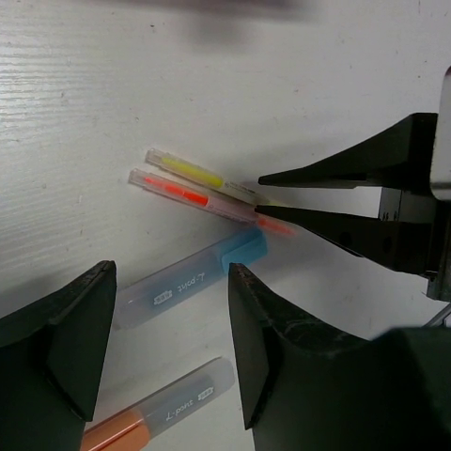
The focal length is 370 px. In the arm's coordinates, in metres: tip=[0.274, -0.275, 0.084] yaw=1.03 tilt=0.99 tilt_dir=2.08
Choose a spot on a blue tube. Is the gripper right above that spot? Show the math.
Blue tube: at (191, 278)
Going straight down, the gripper lands at: (98, 250)
Gap right in the image ≈ 0.054 m
Gap up in the image ≈ -0.020 m
Image right, in the arm's axes = (cos(yaw), sin(yaw)) = (cos(1.03), sin(1.03)) = (0.515, 0.857)
Image up, in the arm's axes = (-sin(yaw), cos(yaw)) = (-0.857, 0.515)
Move = gap right · image right + gap up · image up = 0.054 · (0.515, 0.857) + (-0.020) · (-0.857, 0.515) = (0.045, 0.036) m
Target = tip + move = (0.274, -0.275) + (0.045, 0.036) = (0.319, -0.239) m
Length of the move = √(0.045² + 0.036²) = 0.058 m
Lined up (within 0.02 m)? 0.058 ≥ 0.02, so no
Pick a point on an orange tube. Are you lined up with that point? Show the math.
Orange tube: at (163, 413)
Going straight down, the gripper lands at: (98, 250)
Gap right in the image ≈ 0.037 m
Gap up in the image ≈ -0.104 m
Image right, in the arm's axes = (cos(yaw), sin(yaw)) = (cos(1.03), sin(1.03)) = (0.515, 0.857)
Image up, in the arm's axes = (-sin(yaw), cos(yaw)) = (-0.857, 0.515)
Move = gap right · image right + gap up · image up = 0.037 · (0.515, 0.857) + (-0.104) · (-0.857, 0.515) = (0.108, -0.022) m
Target = tip + move = (0.274, -0.275) + (0.108, -0.022) = (0.382, -0.297) m
Length of the move = √(0.108² + (-0.022)²) = 0.110 m
Lined up (within 0.02 m)? 0.110 ≥ 0.02, so no
